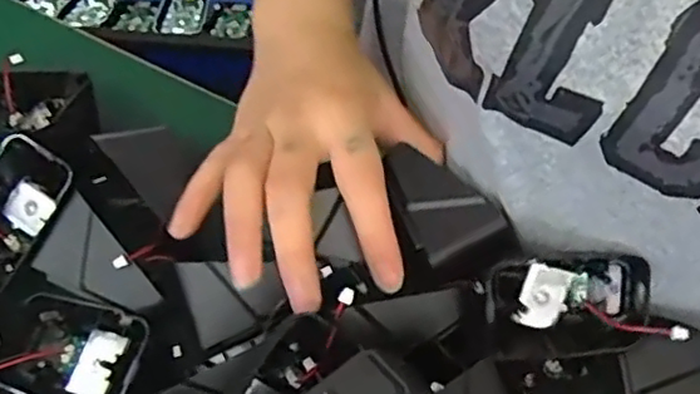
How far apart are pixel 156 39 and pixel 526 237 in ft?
1.317

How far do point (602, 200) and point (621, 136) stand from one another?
4.9cm

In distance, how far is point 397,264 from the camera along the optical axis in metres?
0.305

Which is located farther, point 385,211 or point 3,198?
point 3,198

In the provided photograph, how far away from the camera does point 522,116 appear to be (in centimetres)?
24.7

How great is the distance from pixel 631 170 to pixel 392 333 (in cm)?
11.7

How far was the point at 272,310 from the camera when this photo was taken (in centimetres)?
30.2

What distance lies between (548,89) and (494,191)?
0.091 meters

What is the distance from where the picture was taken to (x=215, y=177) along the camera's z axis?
317 millimetres

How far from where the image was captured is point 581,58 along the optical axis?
8.33 inches

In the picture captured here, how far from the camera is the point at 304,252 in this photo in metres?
0.286

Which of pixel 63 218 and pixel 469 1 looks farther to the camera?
pixel 63 218

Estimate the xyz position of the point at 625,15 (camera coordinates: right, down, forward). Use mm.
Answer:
(77, -51, 199)

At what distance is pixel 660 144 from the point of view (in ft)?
0.727

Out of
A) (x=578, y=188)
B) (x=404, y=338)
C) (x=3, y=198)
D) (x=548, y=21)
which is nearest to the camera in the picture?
(x=548, y=21)

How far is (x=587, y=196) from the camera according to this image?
0.274m

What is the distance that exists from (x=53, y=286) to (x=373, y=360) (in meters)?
0.155

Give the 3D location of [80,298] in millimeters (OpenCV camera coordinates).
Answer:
(-117, 44, 309)

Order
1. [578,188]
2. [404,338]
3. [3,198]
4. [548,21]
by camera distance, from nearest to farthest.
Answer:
[548,21] < [578,188] < [404,338] < [3,198]

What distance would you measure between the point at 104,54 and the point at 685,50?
305 millimetres

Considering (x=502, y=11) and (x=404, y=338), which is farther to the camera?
(x=404, y=338)

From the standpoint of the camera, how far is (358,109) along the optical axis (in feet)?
1.063

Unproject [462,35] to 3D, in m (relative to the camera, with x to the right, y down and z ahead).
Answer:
(0.037, -0.053, 0.234)
